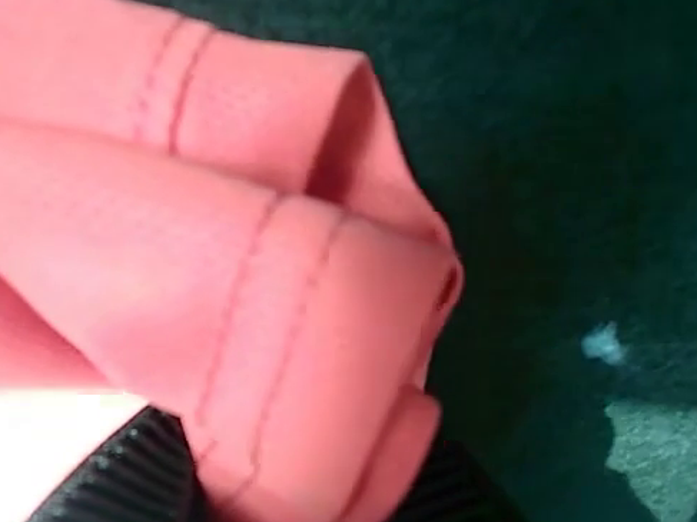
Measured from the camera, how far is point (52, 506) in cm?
8.4

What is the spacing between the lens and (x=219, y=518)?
9.6cm

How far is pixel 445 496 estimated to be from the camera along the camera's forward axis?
91mm

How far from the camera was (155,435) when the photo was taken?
101mm

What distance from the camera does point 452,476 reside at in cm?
9.4

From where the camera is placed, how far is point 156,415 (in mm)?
105

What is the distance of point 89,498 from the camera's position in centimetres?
8.7

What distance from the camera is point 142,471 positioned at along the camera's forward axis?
9.3cm
